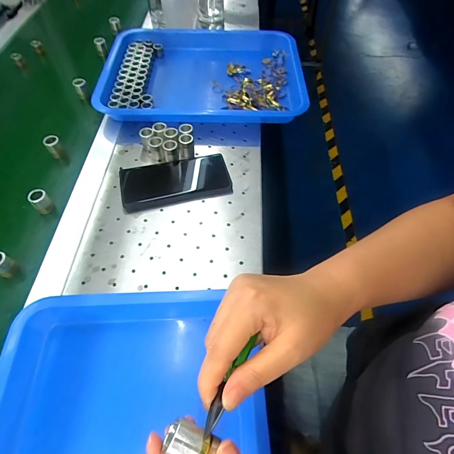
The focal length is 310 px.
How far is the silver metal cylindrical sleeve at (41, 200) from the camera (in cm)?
45.3
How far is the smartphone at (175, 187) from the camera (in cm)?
48.2
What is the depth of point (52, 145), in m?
0.51
